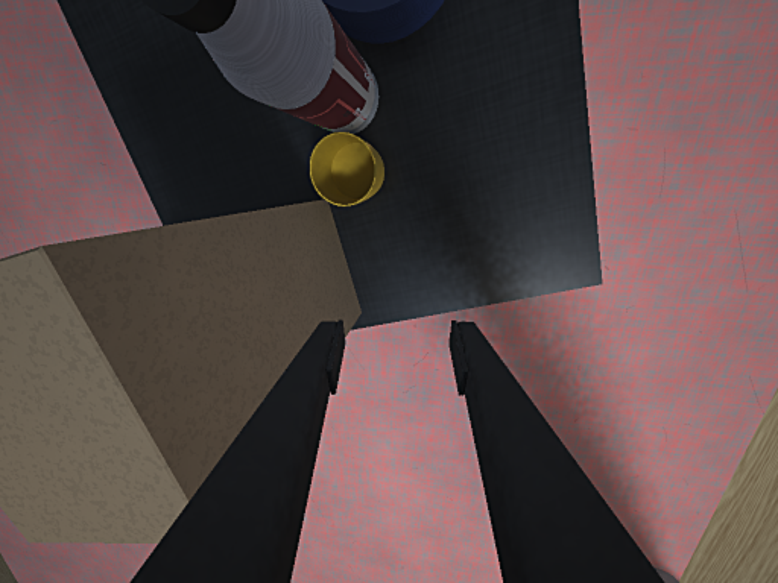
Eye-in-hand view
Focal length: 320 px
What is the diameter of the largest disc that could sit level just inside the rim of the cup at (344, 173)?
0.048 m
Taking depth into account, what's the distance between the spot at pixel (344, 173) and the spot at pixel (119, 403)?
0.222 m
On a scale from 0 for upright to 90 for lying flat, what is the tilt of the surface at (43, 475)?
90 degrees
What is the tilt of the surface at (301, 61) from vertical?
22 degrees
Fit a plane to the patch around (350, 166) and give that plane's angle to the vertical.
90 degrees
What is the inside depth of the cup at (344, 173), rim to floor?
0.039 m
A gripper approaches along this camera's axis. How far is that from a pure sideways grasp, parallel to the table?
68 degrees
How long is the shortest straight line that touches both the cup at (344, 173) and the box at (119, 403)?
0.012 m
